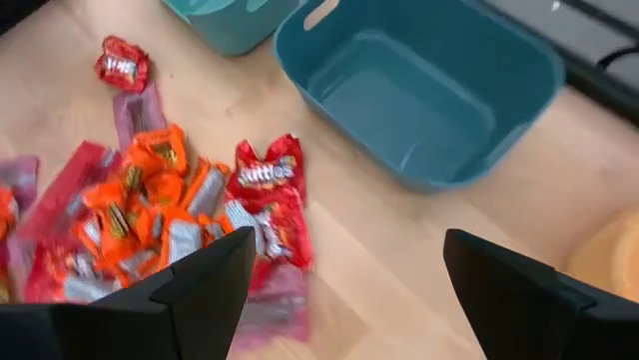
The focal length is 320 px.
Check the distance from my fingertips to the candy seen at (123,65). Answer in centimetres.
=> 37.4 centimetres.
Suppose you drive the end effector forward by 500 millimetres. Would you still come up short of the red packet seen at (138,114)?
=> Nope.
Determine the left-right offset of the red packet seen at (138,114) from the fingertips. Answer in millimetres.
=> 213 millimetres left.
